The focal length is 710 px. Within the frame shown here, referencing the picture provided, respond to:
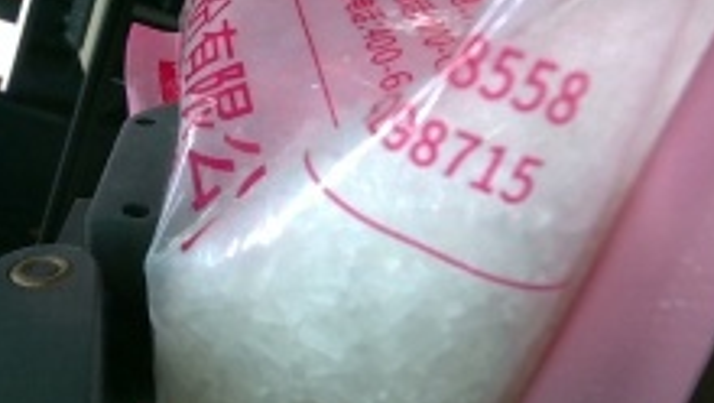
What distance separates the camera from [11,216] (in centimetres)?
184.2

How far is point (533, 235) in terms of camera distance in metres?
0.06

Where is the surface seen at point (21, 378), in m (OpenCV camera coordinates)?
(-0.029, 0.015, 0.058)

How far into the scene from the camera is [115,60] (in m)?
1.09

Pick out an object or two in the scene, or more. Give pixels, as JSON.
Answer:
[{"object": "bag", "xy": [465, 196]}]

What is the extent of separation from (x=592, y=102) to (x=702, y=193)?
0.01 meters

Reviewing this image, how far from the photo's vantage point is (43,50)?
166.2cm

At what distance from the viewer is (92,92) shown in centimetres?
107.9

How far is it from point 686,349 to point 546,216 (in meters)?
0.01

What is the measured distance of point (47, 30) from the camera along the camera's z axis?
1.65m

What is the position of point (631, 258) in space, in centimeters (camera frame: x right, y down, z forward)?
(2.1, 0.4, 6.0)

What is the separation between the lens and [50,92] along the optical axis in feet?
5.58

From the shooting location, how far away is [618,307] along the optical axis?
0.06 metres
